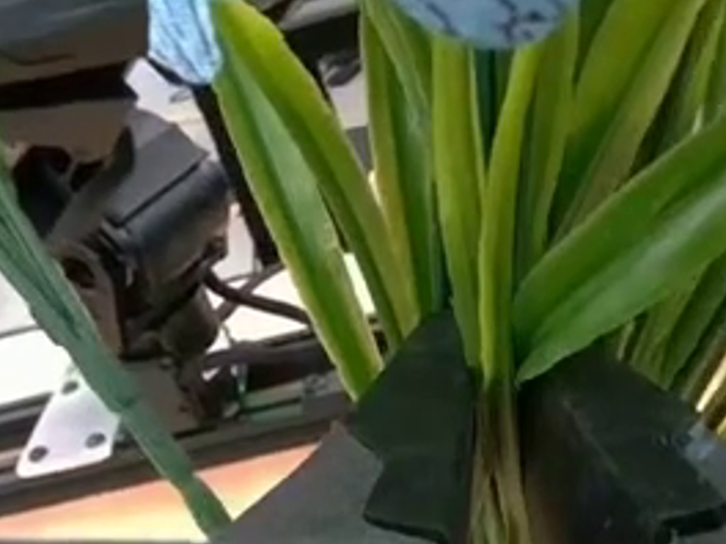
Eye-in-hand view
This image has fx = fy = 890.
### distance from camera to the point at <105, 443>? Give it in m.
0.453 metres.

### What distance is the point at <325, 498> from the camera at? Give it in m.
0.065 metres.

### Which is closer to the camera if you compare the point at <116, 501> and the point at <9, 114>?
The point at <9, 114>.

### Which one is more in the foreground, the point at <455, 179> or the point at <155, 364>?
The point at <455, 179>.

